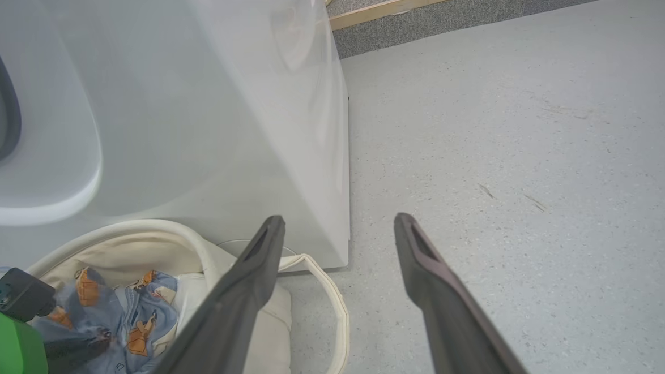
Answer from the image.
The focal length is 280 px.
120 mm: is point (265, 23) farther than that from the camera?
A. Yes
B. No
A
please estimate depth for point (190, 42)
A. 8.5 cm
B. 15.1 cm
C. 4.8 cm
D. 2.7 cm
B
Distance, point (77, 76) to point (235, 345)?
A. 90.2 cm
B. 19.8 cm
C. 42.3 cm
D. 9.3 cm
B
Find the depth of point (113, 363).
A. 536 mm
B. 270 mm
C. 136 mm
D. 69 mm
B
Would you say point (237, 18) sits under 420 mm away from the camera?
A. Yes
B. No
A
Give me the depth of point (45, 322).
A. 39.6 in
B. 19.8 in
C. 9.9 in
C
